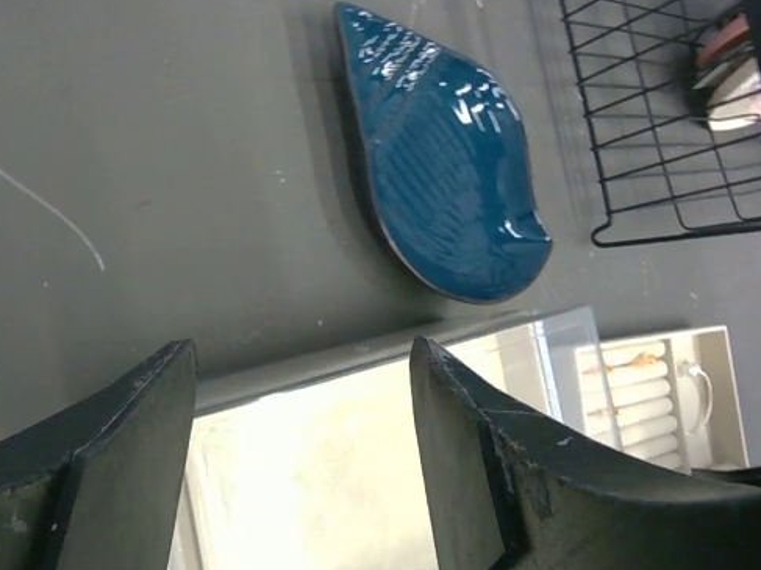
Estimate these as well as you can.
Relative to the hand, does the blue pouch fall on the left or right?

Relative to the gripper, the blue pouch is on the right.

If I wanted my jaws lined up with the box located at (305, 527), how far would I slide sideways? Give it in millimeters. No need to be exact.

With respect to the gripper tips, the lateral displacement of the box is 3 mm right.

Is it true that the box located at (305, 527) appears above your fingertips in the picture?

No.

